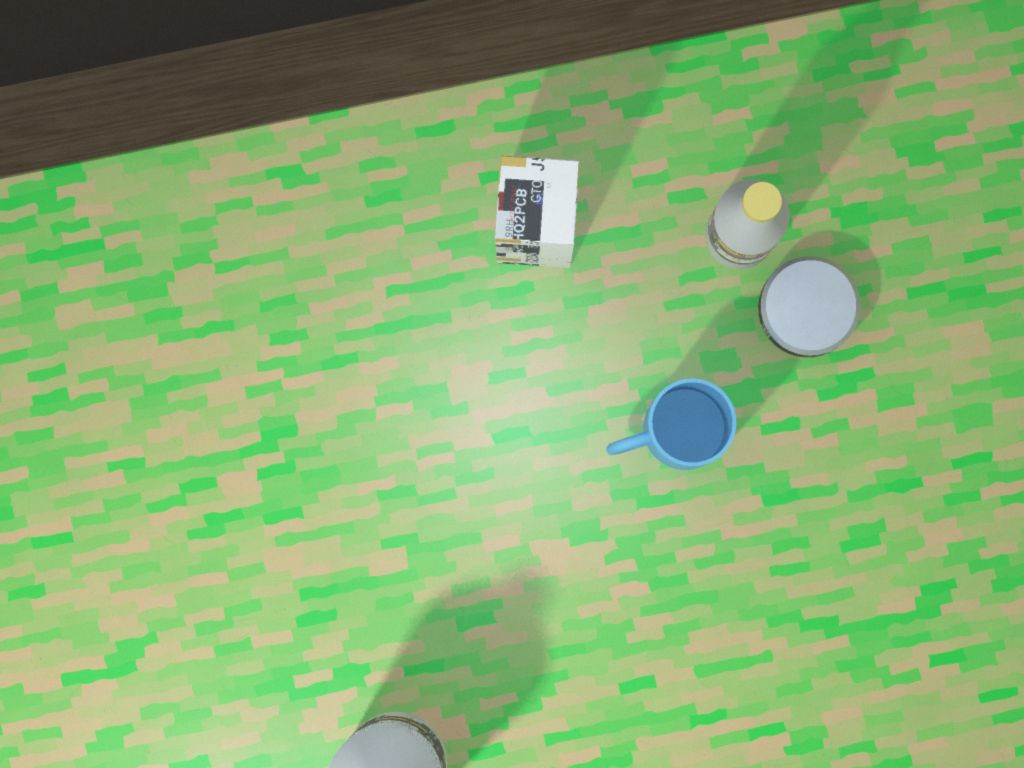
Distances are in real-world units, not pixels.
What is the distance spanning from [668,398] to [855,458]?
16.9cm

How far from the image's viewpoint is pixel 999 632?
2404 millimetres

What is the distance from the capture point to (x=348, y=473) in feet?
7.920

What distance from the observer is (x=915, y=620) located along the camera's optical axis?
2.404 m

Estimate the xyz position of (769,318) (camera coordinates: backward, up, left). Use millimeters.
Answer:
(-2386, 56, -219)

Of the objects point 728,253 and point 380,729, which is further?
point 728,253

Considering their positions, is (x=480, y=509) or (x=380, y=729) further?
(x=480, y=509)

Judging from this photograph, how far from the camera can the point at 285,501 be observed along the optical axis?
2413 mm

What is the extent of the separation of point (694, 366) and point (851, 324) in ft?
0.460

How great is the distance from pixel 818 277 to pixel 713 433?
0.161 meters

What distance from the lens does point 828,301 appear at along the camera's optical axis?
7.830ft

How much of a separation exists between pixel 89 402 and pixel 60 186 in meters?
0.189

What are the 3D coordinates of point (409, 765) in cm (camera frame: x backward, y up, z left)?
(-213.8, -29.1, 7.8)

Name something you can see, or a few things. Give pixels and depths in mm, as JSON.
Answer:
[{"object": "can", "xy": [809, 306], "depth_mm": 2386}, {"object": "bottle", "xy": [746, 224], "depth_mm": 2241}]

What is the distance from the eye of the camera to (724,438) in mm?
2382

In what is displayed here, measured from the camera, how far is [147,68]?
11.024 feet

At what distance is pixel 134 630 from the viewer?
2.406m
